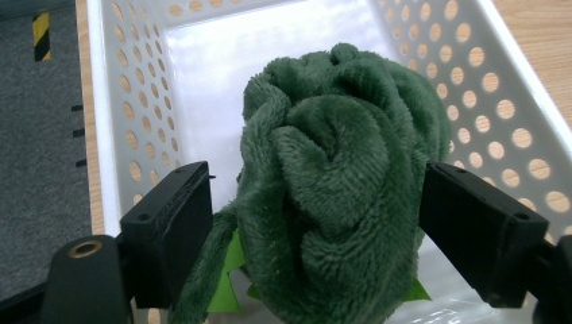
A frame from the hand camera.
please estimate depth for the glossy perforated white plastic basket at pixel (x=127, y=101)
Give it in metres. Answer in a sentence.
The glossy perforated white plastic basket at pixel (x=127, y=101) appears at a camera distance of 0.129 metres.
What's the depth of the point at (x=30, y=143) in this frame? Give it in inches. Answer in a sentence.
Looking through the camera, the point at (x=30, y=143) is about 32.9 inches away.
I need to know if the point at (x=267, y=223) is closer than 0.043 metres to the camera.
no
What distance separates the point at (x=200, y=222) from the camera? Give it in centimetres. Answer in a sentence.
The camera is separated from the point at (x=200, y=222) by 8.9 centimetres.
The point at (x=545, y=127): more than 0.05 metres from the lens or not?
yes
